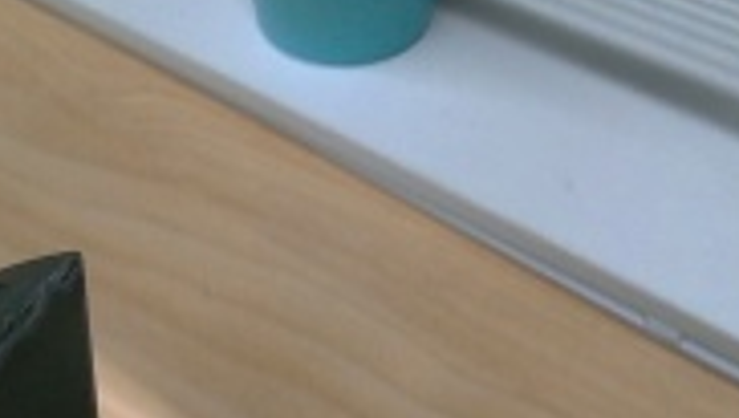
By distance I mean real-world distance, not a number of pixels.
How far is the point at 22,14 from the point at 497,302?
22.3 centimetres

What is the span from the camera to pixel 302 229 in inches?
10.52

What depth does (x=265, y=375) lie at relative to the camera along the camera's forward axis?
0.761ft

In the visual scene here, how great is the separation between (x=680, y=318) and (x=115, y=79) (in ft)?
0.680

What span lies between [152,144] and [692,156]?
0.569ft

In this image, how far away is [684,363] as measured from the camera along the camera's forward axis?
0.235 metres

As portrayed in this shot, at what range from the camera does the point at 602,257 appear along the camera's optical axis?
246 mm

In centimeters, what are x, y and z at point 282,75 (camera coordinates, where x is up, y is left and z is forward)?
(4.5, 3.0, 30.0)

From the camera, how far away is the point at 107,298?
9.82 inches

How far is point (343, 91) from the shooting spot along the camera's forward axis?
0.294 m

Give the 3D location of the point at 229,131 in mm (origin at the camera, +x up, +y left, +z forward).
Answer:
(26, 47, 297)

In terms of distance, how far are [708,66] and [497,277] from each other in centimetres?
11.9

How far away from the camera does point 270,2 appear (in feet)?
0.967

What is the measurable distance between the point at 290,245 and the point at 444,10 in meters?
0.118

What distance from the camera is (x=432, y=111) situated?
0.289 meters

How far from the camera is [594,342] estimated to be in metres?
0.239

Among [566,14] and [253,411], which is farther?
[566,14]

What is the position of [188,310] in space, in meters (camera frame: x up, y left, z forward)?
(-0.028, 0.051, 0.246)

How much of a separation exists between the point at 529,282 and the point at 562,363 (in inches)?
1.13
